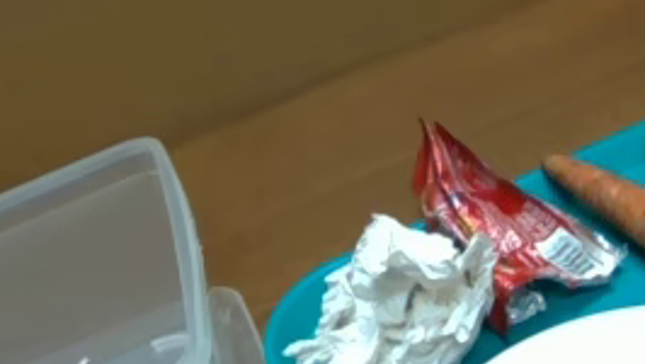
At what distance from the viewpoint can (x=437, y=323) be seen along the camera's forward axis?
0.968 ft

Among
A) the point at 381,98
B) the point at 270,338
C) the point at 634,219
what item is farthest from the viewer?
the point at 381,98

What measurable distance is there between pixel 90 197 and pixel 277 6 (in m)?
0.280

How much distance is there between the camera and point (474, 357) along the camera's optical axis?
1.068ft

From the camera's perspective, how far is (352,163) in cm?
51.0

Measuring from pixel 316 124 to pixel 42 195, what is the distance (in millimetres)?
245

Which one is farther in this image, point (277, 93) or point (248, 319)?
point (277, 93)

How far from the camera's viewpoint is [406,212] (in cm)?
44.3

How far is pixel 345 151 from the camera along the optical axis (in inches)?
20.66

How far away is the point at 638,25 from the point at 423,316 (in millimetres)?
341

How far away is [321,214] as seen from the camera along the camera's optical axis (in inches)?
18.54

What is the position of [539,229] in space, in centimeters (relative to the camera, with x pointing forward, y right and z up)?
(37.0, 10.3, -2.2)

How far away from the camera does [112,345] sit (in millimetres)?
410

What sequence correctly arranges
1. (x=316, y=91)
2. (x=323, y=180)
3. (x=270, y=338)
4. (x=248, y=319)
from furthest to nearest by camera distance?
1. (x=316, y=91)
2. (x=323, y=180)
3. (x=248, y=319)
4. (x=270, y=338)

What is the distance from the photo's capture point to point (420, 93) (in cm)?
56.2

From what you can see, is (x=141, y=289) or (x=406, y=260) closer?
(x=406, y=260)

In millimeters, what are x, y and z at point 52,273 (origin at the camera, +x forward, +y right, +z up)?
(385, -129, -43)

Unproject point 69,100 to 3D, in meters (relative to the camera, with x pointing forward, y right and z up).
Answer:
(0.604, -0.191, 0.062)

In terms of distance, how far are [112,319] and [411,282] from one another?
0.180 meters

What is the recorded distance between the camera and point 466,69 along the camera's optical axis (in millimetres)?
566

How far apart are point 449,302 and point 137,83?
0.386 metres

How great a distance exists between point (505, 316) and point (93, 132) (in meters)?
0.398
